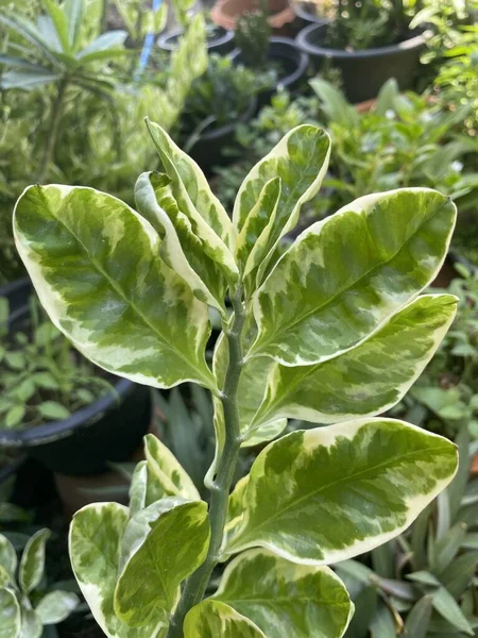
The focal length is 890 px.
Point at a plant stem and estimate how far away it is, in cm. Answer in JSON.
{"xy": [53, 130], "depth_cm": 126.9}
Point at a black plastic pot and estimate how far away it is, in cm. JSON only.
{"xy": [364, 62], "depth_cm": 210.3}
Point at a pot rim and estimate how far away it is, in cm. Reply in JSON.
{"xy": [360, 53], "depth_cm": 208.6}
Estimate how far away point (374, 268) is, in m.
0.72
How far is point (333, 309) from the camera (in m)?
0.74
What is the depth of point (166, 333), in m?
0.76
